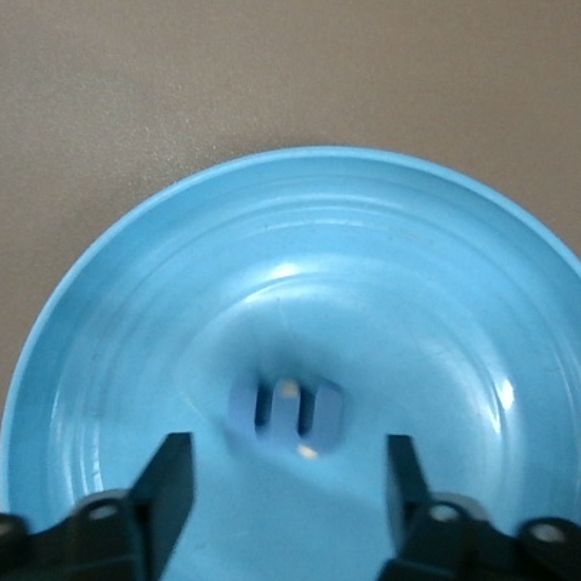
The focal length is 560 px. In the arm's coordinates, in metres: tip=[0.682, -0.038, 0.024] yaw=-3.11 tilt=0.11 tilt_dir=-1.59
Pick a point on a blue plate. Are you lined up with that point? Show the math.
Blue plate: pixel (369, 281)
Where the gripper would land: (291, 460)
Gap right in the image ≈ 0.028 m
Gap up in the image ≈ 0.059 m
Image right, in the arm's axes = (cos(yaw), sin(yaw)) = (cos(-3.11), sin(-3.11)) = (-1.000, -0.032)
Image up, in the arm's axes = (-sin(yaw), cos(yaw)) = (0.032, -1.000)
Move = gap right × image right + gap up × image up = 0.028 × (-1.000, -0.032) + 0.059 × (0.032, -1.000) = (-0.026, -0.060) m
Goal = tip + move = (0.682, -0.038) + (-0.026, -0.060) = (0.656, -0.098) m
Length of the move = √((-0.026)² + (-0.060)²) = 0.065 m
Lined up (within 0.02 m)? 0.065 ≥ 0.02, so no
